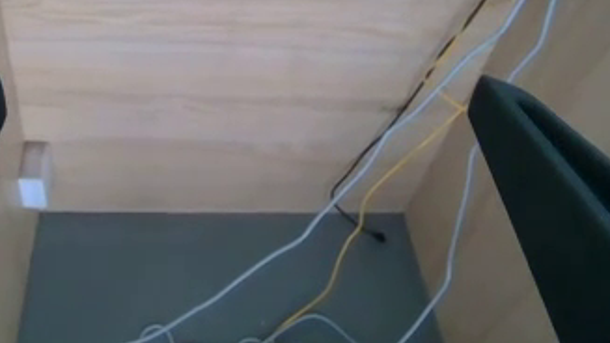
Tell me the distance between the camera and the point at (97, 267). Give it in inches.
Answer:
42.2 inches, roughly.
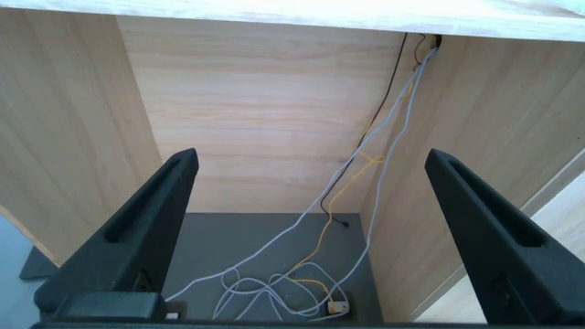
Tell me the distance between the camera and the point at (411, 214). Give it in inches.
Answer:
32.9 inches, roughly.
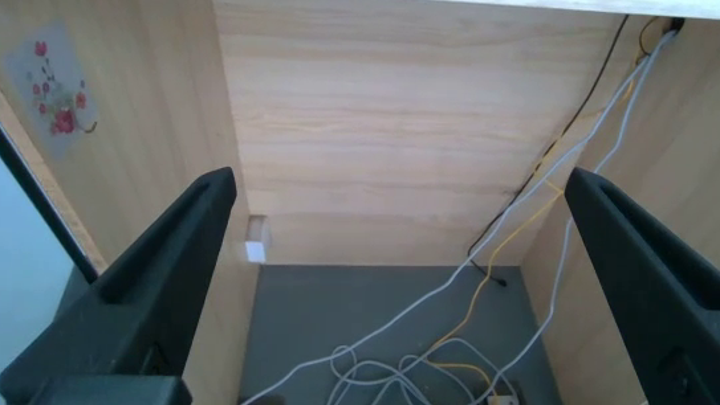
Tell me the distance between the camera and the point at (454, 21). Give it in inches.
Answer:
28.7 inches, roughly.
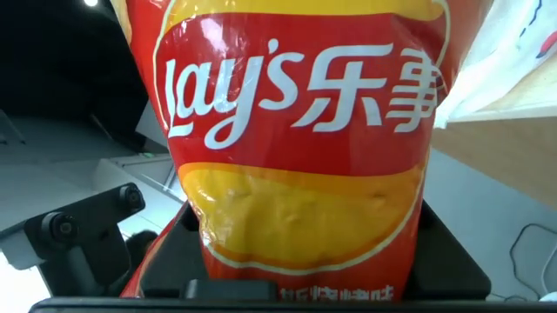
Tell me the distance between the camera and the point at (474, 70). Give it in inches.
Answer:
13.6 inches, roughly.
